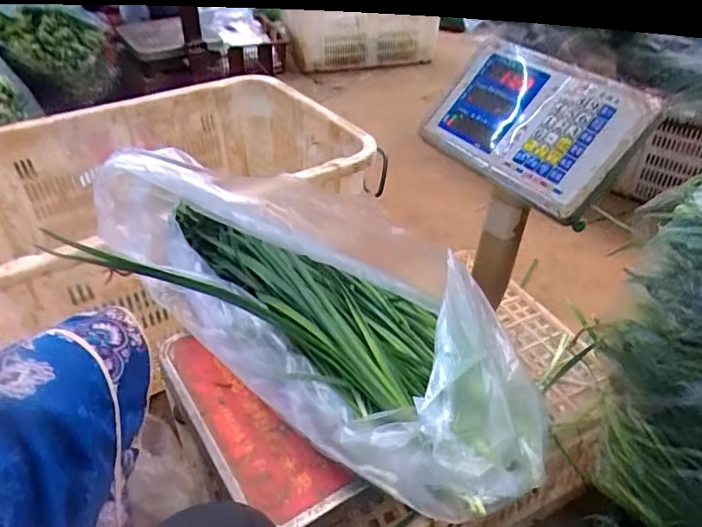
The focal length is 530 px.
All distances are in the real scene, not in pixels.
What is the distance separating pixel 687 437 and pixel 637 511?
0.419 feet

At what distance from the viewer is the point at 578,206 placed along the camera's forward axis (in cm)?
52.8

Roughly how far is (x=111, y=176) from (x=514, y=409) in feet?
1.403

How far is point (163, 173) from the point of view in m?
0.510

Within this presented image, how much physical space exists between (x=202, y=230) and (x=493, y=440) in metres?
0.518

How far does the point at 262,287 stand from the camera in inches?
24.94

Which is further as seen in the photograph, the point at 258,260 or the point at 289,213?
the point at 258,260

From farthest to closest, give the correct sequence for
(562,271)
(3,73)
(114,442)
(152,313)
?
1. (3,73)
2. (562,271)
3. (152,313)
4. (114,442)

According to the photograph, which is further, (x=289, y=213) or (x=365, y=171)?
(x=365, y=171)

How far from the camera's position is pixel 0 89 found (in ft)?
4.709

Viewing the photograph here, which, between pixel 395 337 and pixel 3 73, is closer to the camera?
pixel 395 337

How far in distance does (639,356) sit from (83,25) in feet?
7.046

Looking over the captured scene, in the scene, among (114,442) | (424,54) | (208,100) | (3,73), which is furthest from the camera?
(424,54)

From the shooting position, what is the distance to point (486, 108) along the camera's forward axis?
64.5 centimetres

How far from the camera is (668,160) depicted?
1.245 metres

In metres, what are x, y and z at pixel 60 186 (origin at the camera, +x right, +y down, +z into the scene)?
(-0.575, -0.152, 1.051)

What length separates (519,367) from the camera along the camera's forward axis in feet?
1.267

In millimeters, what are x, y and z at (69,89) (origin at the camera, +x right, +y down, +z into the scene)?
(-962, -592, 1813)

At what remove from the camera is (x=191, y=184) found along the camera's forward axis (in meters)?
0.504

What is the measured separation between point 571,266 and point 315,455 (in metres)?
0.907

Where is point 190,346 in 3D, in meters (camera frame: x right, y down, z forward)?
(-0.196, 0.101, 0.649)

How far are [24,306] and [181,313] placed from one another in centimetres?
25.8

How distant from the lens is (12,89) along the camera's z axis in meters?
1.507
